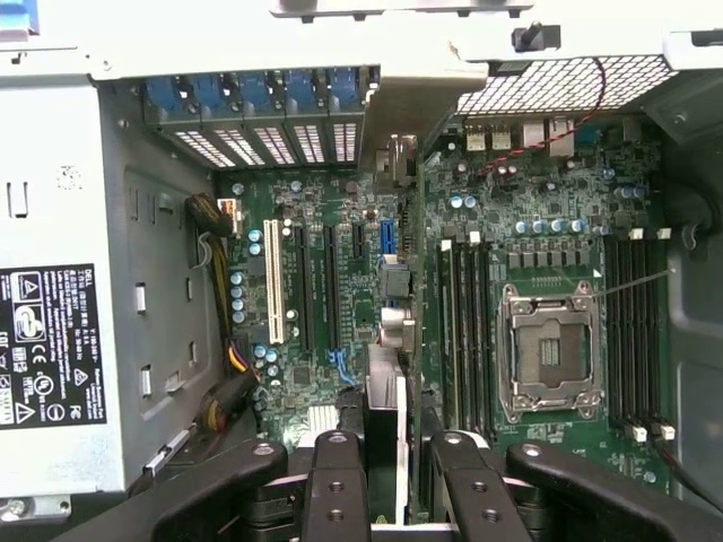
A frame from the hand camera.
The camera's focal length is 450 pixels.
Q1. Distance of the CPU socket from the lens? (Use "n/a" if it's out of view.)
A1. 0.324 m

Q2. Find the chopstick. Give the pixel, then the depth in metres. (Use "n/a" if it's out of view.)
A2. n/a

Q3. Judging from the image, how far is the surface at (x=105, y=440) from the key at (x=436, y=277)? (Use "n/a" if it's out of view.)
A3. n/a

